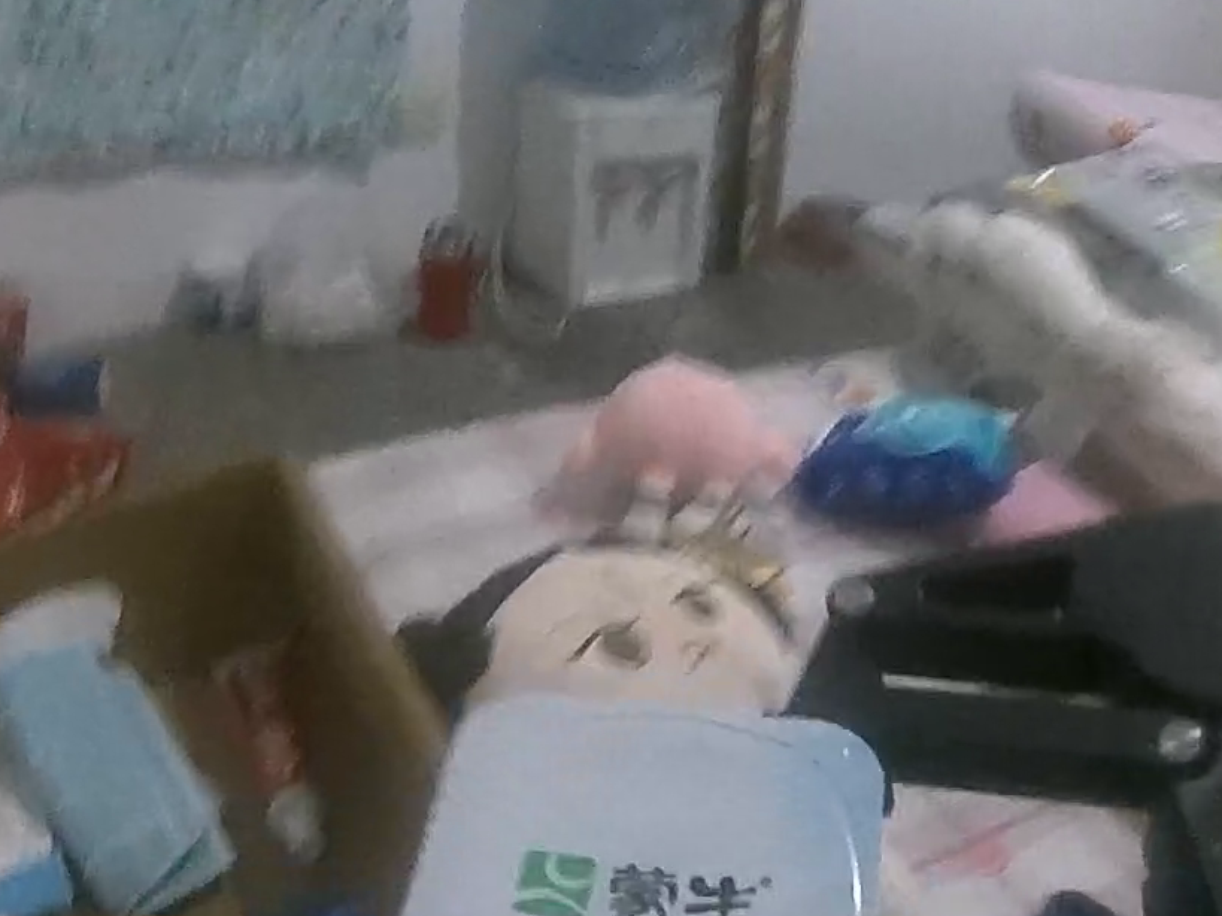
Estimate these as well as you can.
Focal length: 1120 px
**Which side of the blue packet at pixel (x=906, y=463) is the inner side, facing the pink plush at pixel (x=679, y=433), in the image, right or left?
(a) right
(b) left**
b

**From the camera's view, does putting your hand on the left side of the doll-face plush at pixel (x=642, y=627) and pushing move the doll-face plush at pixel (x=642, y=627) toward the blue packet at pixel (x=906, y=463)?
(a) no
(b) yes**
b

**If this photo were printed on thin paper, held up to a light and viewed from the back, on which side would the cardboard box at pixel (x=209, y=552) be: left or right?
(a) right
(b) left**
a

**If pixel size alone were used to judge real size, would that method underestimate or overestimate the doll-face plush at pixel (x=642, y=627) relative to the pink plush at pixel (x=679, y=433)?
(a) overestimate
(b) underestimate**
a

